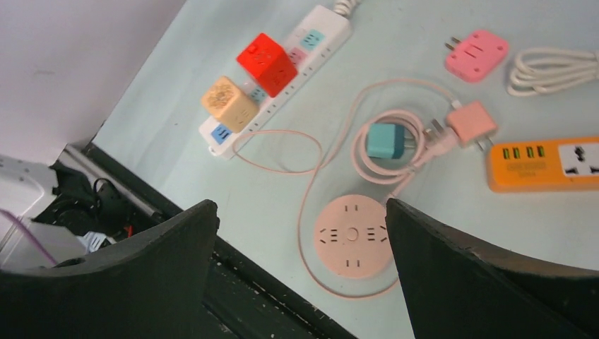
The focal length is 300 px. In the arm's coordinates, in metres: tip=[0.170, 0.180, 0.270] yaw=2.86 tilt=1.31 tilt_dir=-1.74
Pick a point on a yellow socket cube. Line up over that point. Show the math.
Yellow socket cube: pixel (227, 102)
Spot straight below the gripper: (380, 258)
Offset right in the picture ≈ -0.181 m
Offset up in the picture ≈ 0.214 m
Picture right, in the arm's axes = (cos(yaw), sin(yaw)) = (cos(2.86), sin(2.86)) = (-0.961, 0.278)
Picture up, in the arm's axes = (-sin(yaw), cos(yaw)) = (-0.278, -0.961)
Move = offset right * picture right + offset up * picture up = -0.181 * (-0.961, 0.278) + 0.214 * (-0.278, -0.961) = (0.114, -0.256) m
New position = tip + move = (0.170, 0.180) + (0.114, -0.256) = (0.284, -0.076) m
Length of the move = sqrt(0.114^2 + (-0.256)^2) = 0.280 m
Lined up to begin with (within 0.02 m)? 0.280 >= 0.02, so no
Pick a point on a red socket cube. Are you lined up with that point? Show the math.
Red socket cube: pixel (265, 60)
Spot straight below the gripper: (380, 258)
Offset right in the picture ≈ -0.123 m
Offset up in the picture ≈ 0.270 m
Picture right, in the arm's axes = (cos(yaw), sin(yaw)) = (cos(2.86), sin(2.86)) = (-0.961, 0.278)
Picture up, in the arm's axes = (-sin(yaw), cos(yaw)) = (-0.278, -0.961)
Move = offset right * picture right + offset up * picture up = -0.123 * (-0.961, 0.278) + 0.270 * (-0.278, -0.961) = (0.043, -0.294) m
New position = tip + move = (0.170, 0.180) + (0.043, -0.294) = (0.213, -0.114) m
Length of the move = sqrt(0.043^2 + (-0.294)^2) = 0.297 m
Lined up (within 0.02 m)? 0.297 >= 0.02, so no
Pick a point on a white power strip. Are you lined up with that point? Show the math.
White power strip: pixel (321, 33)
Spot straight below the gripper: (380, 258)
Offset right in the picture ≈ -0.057 m
Offset up in the picture ≈ 0.347 m
Picture right, in the arm's axes = (cos(yaw), sin(yaw)) = (cos(2.86), sin(2.86)) = (-0.961, 0.278)
Picture up, in the arm's axes = (-sin(yaw), cos(yaw)) = (-0.278, -0.961)
Move = offset right * picture right + offset up * picture up = -0.057 * (-0.961, 0.278) + 0.347 * (-0.278, -0.961) = (-0.042, -0.349) m
New position = tip + move = (0.170, 0.180) + (-0.042, -0.349) = (0.128, -0.169) m
Length of the move = sqrt((-0.042)^2 + (-0.349)^2) = 0.352 m
Lined up (within 0.02 m)? 0.352 >= 0.02, so no
